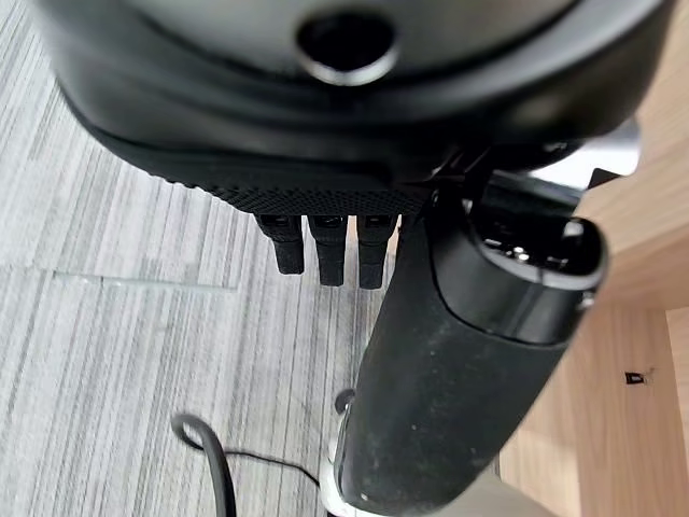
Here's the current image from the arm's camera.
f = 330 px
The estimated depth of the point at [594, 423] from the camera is 60.2 centimeters.
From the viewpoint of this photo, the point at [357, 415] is 8.5 centimeters away.
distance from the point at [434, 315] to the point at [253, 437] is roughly 61.5 centimeters
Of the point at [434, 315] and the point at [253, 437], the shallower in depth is the point at [434, 315].
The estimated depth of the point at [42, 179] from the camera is 61.5 centimeters.
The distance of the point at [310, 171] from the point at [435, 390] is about 5.0 centimeters.
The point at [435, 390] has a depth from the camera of 6.7 centimeters.
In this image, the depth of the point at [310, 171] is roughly 6.0 centimeters.
